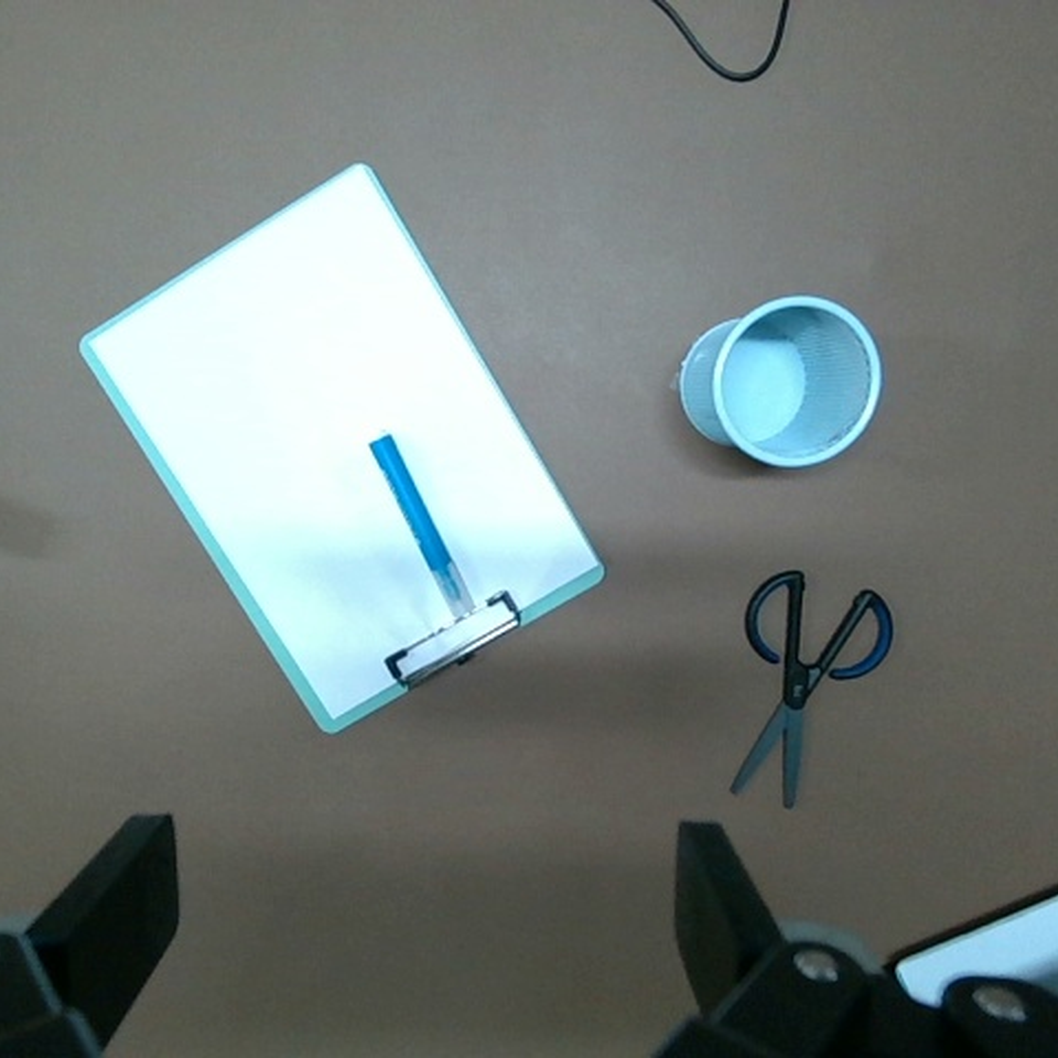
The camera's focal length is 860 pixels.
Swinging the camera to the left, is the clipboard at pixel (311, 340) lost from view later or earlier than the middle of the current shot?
later
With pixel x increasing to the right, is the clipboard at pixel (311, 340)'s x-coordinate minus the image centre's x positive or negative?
negative
